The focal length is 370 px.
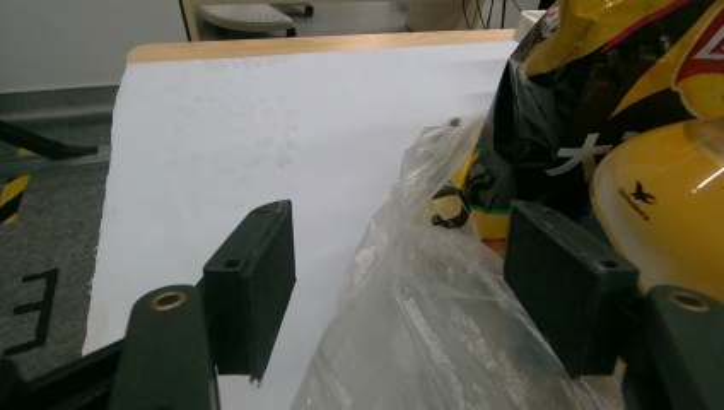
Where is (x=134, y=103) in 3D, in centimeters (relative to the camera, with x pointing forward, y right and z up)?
(31.7, -19.6, 8.7)

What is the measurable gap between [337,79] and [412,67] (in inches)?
3.71

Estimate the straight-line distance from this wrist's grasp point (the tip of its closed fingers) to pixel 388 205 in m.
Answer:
0.142

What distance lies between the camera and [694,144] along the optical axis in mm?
103

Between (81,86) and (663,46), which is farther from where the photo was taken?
(81,86)

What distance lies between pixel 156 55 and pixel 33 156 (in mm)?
1031

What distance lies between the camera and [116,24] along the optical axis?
1.158 m

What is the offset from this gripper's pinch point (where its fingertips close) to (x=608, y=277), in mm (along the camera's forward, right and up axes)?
(-48, 33, -6)

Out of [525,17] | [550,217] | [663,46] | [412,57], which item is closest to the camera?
[550,217]

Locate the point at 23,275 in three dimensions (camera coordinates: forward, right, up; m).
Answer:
(0.850, -0.782, -0.167)

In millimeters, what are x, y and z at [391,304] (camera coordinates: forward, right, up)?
(198, 17, -54)

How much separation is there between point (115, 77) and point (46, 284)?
76.6cm

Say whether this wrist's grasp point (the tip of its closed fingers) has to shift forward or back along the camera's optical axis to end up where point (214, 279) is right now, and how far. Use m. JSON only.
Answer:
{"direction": "back", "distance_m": 0.044}

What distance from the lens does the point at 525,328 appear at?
185mm

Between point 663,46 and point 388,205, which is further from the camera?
point 388,205

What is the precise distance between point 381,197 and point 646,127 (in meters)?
0.166

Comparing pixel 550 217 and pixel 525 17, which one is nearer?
pixel 550 217

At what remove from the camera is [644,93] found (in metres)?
0.122

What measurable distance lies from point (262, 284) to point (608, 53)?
0.124 metres

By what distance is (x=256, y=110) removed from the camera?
330mm

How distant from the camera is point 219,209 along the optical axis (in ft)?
0.804

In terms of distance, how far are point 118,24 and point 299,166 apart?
4.119 ft

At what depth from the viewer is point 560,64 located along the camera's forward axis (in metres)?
0.124

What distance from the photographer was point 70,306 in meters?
0.812

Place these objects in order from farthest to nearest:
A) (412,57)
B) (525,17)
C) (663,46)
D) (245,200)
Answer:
(412,57)
(525,17)
(245,200)
(663,46)

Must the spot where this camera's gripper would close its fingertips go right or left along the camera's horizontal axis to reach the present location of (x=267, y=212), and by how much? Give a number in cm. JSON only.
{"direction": "left", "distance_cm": 3.5}

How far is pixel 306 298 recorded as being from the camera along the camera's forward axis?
20.7 cm
